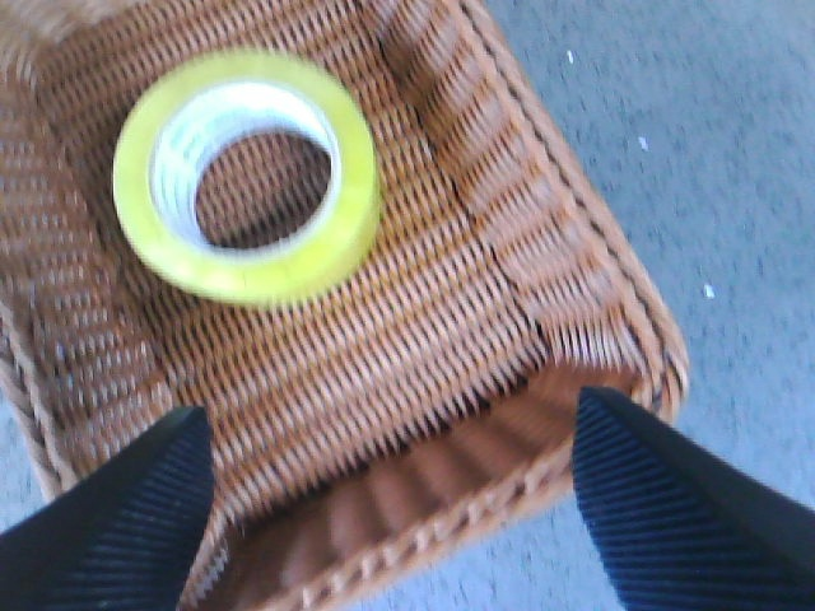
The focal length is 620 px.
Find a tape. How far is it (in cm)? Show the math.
Pixel: (227, 96)
Edges: (114, 184), (374, 170)
Size in pixels = √((374 − 114)² + (184 − 170)²) = 260 px
True size ≈ 11.0 cm
Depth = focal length × true size / size in pixels = 620 × 11.0 / 260 = 26.2 cm
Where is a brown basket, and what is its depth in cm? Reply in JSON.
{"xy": [391, 414], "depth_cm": 29.0}
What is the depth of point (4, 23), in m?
0.31
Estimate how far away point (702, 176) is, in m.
0.32
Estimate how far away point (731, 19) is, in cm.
32.7
